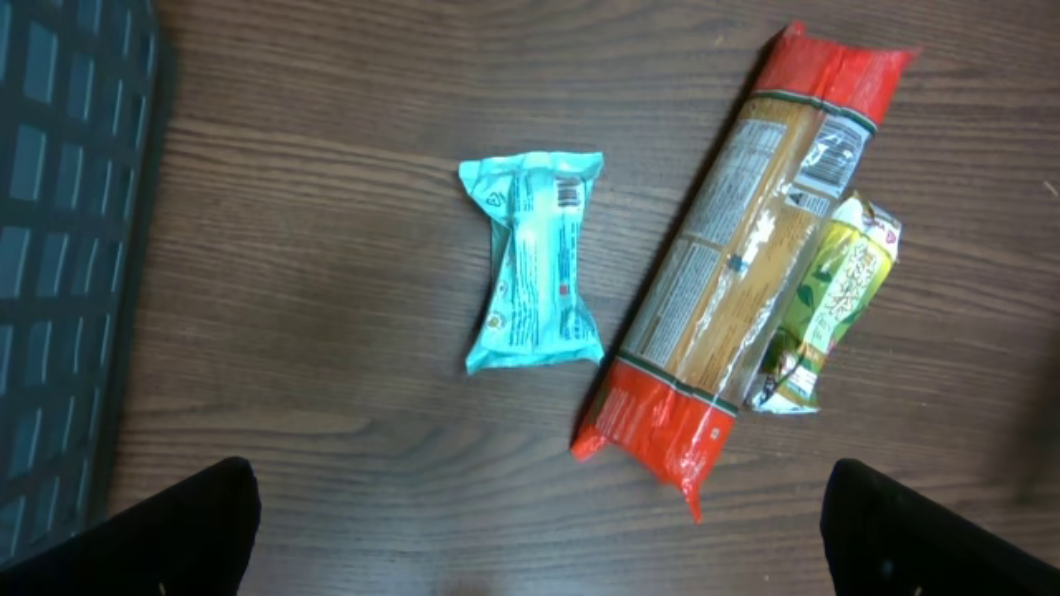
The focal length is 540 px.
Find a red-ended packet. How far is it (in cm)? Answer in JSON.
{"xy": [683, 370], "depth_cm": 29.9}
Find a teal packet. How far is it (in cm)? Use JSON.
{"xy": [532, 187], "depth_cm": 30.3}
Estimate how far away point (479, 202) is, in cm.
30.8
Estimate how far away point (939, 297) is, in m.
0.370
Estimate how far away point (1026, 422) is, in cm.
38.0
